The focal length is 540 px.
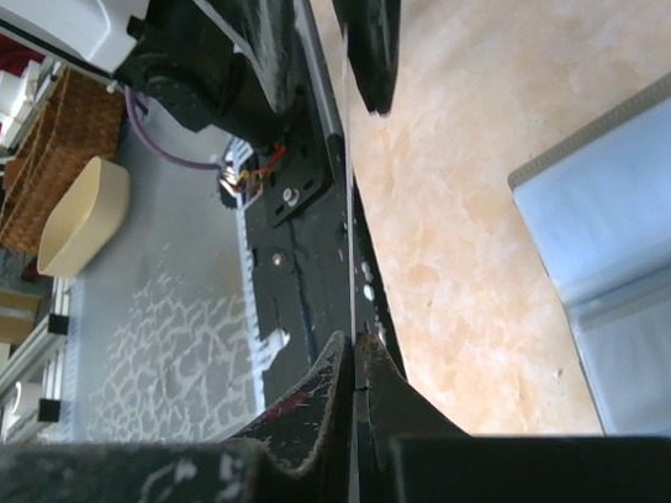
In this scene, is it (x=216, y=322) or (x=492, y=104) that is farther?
(x=216, y=322)

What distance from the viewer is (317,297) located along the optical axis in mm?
381

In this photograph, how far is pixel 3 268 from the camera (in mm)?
3750

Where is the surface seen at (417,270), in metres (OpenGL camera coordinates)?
(0.050, -0.012, -0.323)

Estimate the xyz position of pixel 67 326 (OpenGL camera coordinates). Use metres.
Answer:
(-0.360, -0.101, -0.739)

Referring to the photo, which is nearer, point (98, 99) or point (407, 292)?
point (407, 292)

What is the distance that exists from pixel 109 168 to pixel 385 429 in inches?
27.04

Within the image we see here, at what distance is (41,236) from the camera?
2.562ft

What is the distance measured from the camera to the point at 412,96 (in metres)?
0.37

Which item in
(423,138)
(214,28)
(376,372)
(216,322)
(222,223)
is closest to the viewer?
(376,372)

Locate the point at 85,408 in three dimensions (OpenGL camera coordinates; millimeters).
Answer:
(-284, -180, -621)

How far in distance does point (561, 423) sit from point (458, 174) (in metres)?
0.15

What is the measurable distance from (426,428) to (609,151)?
19.1 cm

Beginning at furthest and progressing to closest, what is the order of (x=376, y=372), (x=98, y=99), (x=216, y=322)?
(x=98, y=99) > (x=216, y=322) > (x=376, y=372)

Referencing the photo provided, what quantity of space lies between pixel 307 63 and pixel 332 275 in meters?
0.21

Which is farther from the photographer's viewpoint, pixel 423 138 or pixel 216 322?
pixel 216 322

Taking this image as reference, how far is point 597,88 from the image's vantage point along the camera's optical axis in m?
0.27

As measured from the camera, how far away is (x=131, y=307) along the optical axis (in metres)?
0.60

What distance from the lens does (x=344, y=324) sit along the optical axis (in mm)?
353

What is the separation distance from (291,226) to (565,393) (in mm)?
252

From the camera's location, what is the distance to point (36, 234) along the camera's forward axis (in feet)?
2.68

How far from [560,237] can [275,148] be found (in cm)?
27.7

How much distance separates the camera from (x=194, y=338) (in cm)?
48.4
